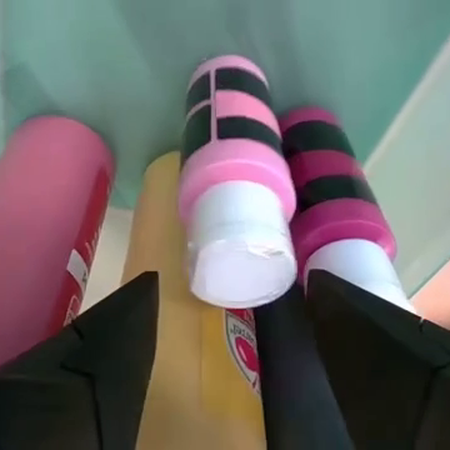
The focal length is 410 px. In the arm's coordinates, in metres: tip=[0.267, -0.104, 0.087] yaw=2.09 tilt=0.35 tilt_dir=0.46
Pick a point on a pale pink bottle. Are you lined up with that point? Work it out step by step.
Pale pink bottle: at (238, 188)
Spot straight below the gripper: (243, 293)
Gap right in the picture ≈ -0.002 m
Gap up in the picture ≈ 0.022 m
Picture right, in the arm's axes = (cos(yaw), sin(yaw)) = (cos(2.09), sin(2.09)) = (-0.496, 0.868)
Picture up, in the arm's axes = (-sin(yaw), cos(yaw)) = (-0.868, -0.496)
Move = gap right × picture right + gap up × picture up = -0.002 × (-0.496, 0.868) + 0.022 × (-0.868, -0.496) = (-0.018, -0.013) m
Goal = tip + move = (0.267, -0.104) + (-0.018, -0.013) = (0.249, -0.117) m
Length of the move = √((-0.018)² + (-0.013)²) = 0.022 m
Lined up (within 0.02 m)? 0.022 ≥ 0.02, so no
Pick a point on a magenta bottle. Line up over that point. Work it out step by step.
Magenta bottle: at (336, 194)
Spot straight below the gripper: (243, 293)
Gap right in the picture ≈ 0.031 m
Gap up in the picture ≈ 0.008 m
Picture right, in the arm's axes = (cos(yaw), sin(yaw)) = (cos(2.09), sin(2.09)) = (-0.496, 0.868)
Picture up, in the arm's axes = (-sin(yaw), cos(yaw)) = (-0.868, -0.496)
Move = gap right × picture right + gap up × picture up = 0.031 × (-0.496, 0.868) + 0.008 × (-0.868, -0.496) = (-0.022, 0.023) m
Goal = tip + move = (0.267, -0.104) + (-0.022, 0.023) = (0.245, -0.081) m
Length of the move = √((-0.022)² + 0.023²) = 0.032 m
Lined up already (within 0.02 m)? 0.032 ≥ 0.02, so no
